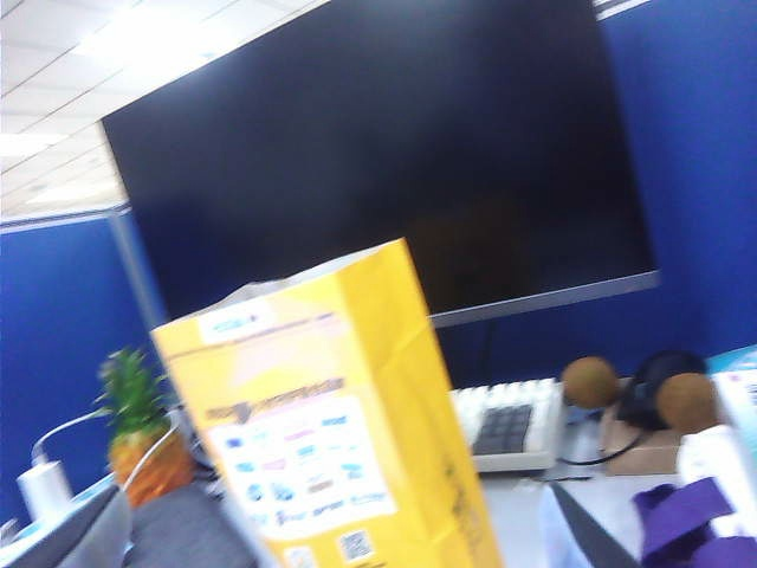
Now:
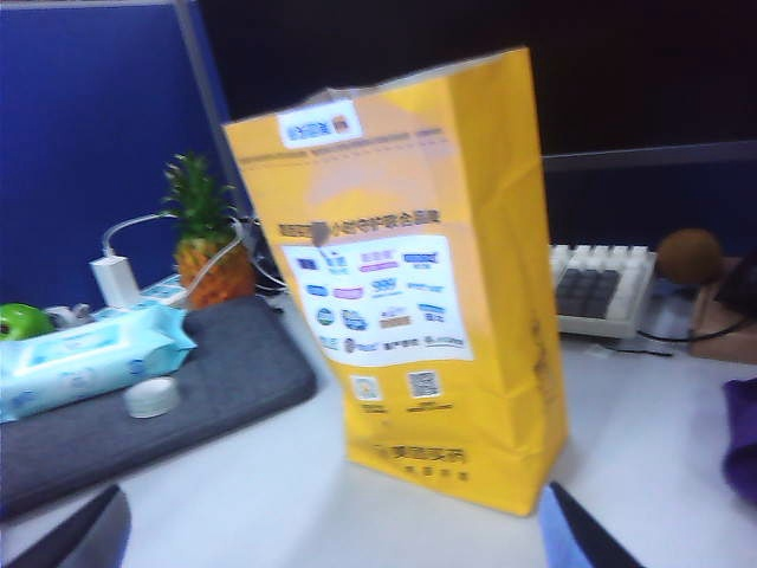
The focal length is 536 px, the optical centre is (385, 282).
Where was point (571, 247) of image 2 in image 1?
[489, 388]
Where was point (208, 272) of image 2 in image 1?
[143, 467]
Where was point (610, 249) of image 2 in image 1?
[522, 385]
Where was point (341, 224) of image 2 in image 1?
[261, 401]
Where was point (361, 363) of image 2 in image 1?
[293, 535]
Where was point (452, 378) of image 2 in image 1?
[380, 534]
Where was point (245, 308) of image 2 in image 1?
[181, 500]
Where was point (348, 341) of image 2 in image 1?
[279, 514]
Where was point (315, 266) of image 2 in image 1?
[240, 444]
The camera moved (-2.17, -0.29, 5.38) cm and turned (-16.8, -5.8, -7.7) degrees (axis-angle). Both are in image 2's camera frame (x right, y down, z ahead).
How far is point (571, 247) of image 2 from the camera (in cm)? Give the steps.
Match in image 1: (489, 388)
Lens distortion: small
Corrected for the turn = (489, 388) rotated by (16.8, 5.8, 7.7) degrees = (540, 247)
Disparity in x = 540 − 571 = -31 px
Pixels from centre = 540 − 385 = 155 px
Depth = (focal length × move right − pixels from centre × move ahead) ÷ disparity = (536 × (-2.17) − 155 × 5.38) ÷ (-31) = (-1163.12 − 833.9) ÷ (-31) = -1997.02 ÷ (-31) = 64.4 cm
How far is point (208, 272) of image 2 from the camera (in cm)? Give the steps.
Match in image 1: (143, 467)
Lens distortion: small
Corrected for the turn = (143, 467) rotated by (16.8, 5.8, 7.7) degrees = (205, 272)
Disparity in x = 205 − 208 = -3 px, too small to triangulate
Estimated depth ≈ 75.2 cm
